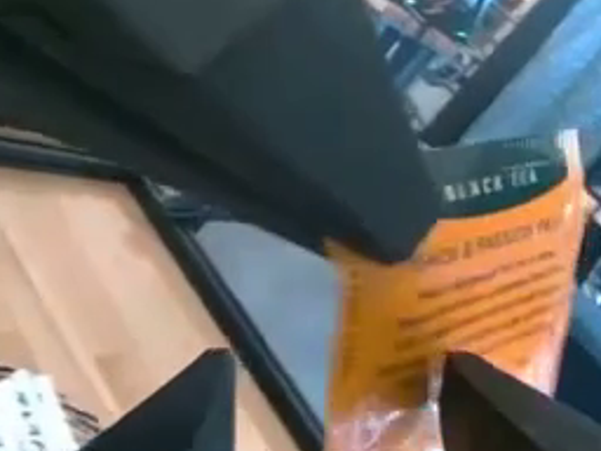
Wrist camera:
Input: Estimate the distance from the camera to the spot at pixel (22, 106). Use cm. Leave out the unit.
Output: 9.8
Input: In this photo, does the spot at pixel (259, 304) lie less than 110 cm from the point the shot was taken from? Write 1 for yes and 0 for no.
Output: 1
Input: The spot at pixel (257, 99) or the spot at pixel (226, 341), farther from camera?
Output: spot at pixel (226, 341)
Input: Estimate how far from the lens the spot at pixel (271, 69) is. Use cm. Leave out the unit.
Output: 8.5
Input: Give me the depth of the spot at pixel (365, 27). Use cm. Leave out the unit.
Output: 8.9
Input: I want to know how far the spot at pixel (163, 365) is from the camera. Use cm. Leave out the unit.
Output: 54.4
